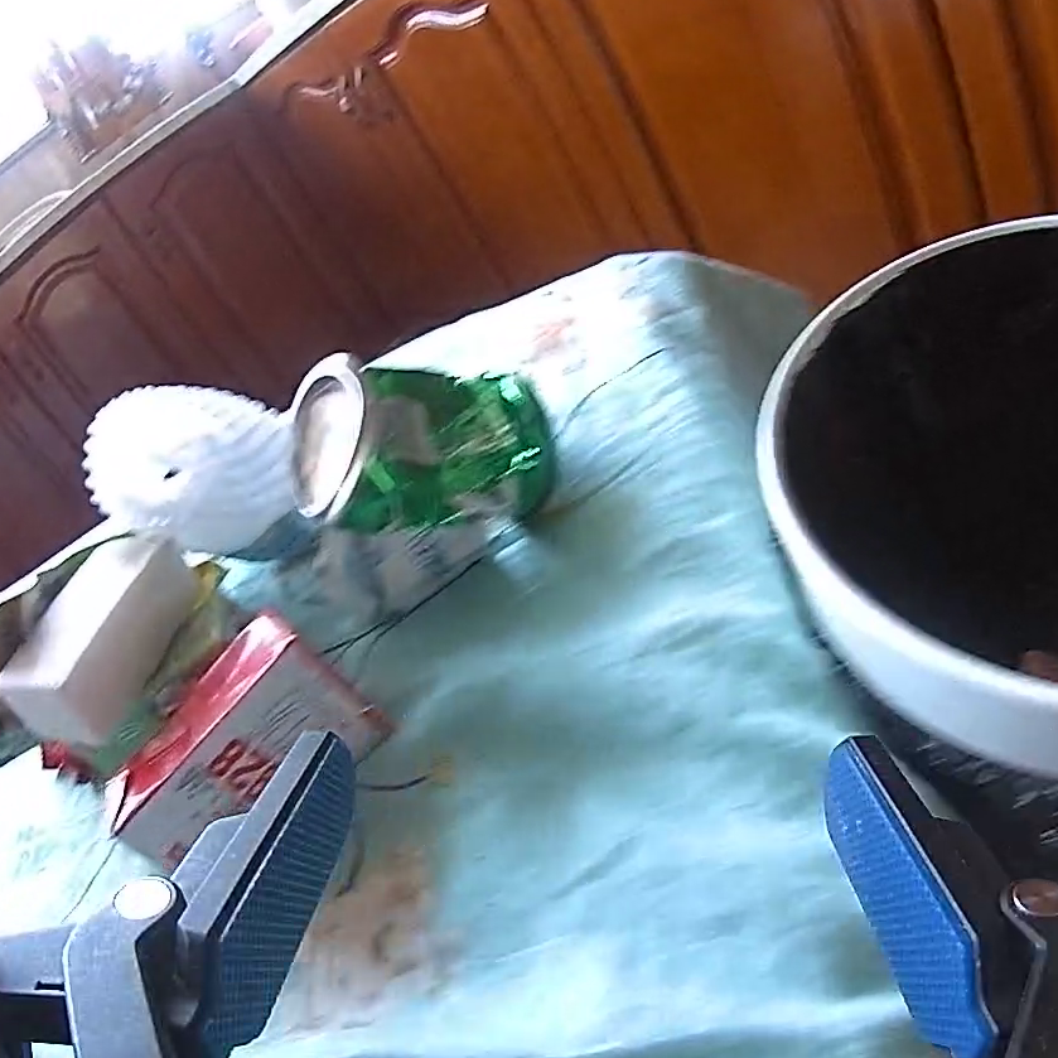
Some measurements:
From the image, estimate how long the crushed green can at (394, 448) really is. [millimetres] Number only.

87

